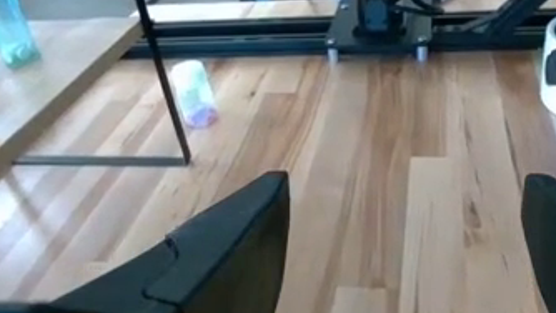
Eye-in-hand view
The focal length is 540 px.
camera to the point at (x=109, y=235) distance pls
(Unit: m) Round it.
0.48 m
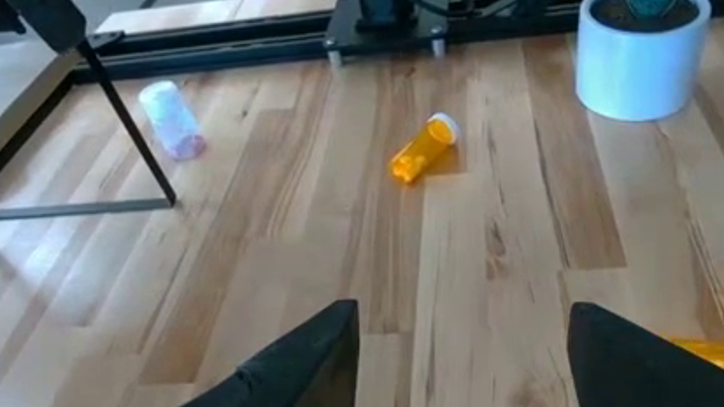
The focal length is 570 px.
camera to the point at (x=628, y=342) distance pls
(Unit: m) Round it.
0.08 m
